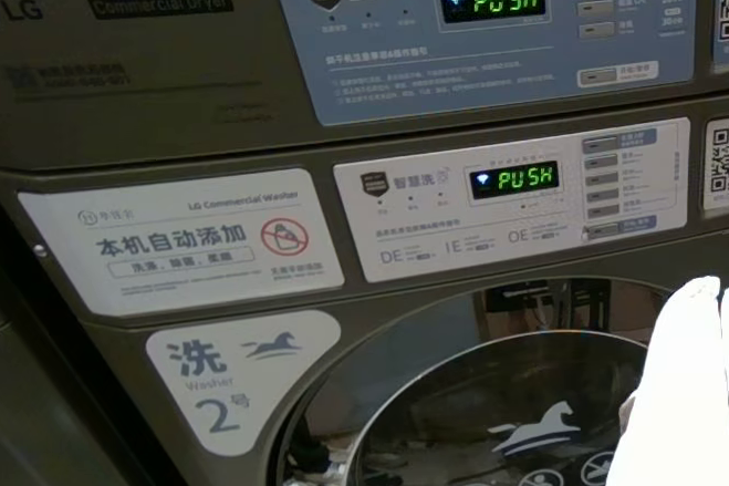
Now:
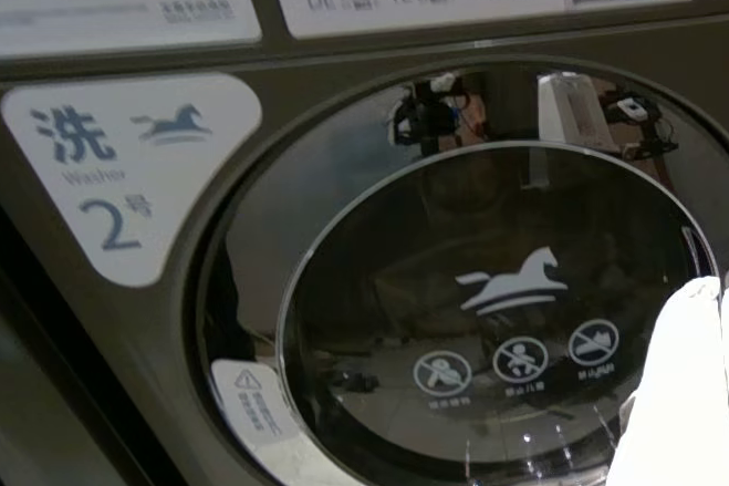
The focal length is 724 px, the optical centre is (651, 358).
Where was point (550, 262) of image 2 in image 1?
[566, 412]
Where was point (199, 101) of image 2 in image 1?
[294, 329]
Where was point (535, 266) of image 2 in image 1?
[554, 415]
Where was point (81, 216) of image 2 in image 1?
[196, 411]
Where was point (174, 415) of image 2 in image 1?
out of view
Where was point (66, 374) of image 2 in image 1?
out of view
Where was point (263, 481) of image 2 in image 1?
out of view
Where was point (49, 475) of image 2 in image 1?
out of view
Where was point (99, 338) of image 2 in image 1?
out of view
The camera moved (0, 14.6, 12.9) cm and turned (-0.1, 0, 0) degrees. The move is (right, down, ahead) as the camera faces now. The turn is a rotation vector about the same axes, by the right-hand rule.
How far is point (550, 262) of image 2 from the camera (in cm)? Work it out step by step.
In image 1: (566, 412)
Lens distortion: small
With the camera's turn undone = (566, 412) rotated by (0.1, 0, 0) degrees = (566, 411)
Parallax in y = 411 − 262 = 149 px
Pixels from centre = 411 − 358 = 53 px
Depth = (focal length × move down − pixels from centre × move ahead) / parallax = (724 × 14.6 − 53 × 12.9) / 149 = (10570.4 − 683.7) / 149 = 9886.7 / 149 = 66.4 cm
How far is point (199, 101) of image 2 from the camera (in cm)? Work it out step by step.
In image 1: (294, 329)
Lens distortion: small
With the camera's turn undone = (294, 329) rotated by (0.1, 0, 0) degrees = (294, 328)
Parallax in y = 328 − 101 = 227 px
Pixels from centre = 328 − 358 = -30 px
Depth = (focal length × move down − pixels from centre × move ahead) / parallax = (724 × 14.6 − (-30) × 12.9) / 227 = (10570.4 − (-387)) / 227 = 10957.4 / 227 = 48.3 cm
